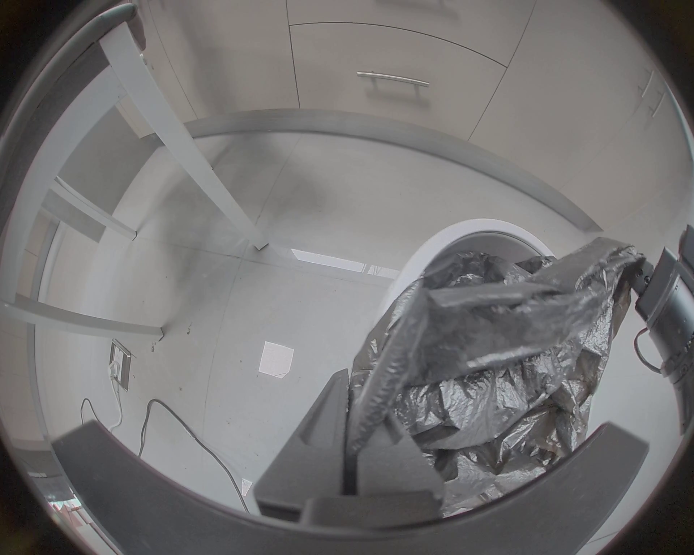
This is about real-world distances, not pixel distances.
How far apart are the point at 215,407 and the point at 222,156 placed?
27.63 inches

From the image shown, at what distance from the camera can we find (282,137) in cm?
50.4

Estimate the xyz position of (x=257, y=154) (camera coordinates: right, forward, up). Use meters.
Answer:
(-0.273, 0.476, 0.373)

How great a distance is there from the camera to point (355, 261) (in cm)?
38.1

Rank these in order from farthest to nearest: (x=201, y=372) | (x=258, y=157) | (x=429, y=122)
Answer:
(x=258, y=157) → (x=429, y=122) → (x=201, y=372)

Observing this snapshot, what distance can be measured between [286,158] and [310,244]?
302 mm

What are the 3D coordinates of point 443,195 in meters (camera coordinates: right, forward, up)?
(0.263, 0.448, 0.219)

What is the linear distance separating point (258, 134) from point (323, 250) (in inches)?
20.59

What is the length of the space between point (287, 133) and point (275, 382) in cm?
70.3

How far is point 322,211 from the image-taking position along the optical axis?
41.6 centimetres

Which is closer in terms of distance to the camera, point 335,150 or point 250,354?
point 250,354

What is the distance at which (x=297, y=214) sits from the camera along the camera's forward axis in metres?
0.411

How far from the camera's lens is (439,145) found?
45.4 centimetres

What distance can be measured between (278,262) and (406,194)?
0.353m

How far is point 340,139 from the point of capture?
19.80 inches

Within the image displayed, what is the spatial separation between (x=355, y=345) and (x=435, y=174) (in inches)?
20.04

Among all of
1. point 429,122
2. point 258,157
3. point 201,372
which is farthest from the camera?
point 258,157

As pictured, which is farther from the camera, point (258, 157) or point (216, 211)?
point (258, 157)

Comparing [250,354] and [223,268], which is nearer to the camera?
[250,354]

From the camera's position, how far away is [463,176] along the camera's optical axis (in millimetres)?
479

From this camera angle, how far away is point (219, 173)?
0.452 m

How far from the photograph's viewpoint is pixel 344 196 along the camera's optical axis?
0.431m

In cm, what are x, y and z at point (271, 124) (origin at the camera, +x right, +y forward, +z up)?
(-25.0, 48.8, 50.7)
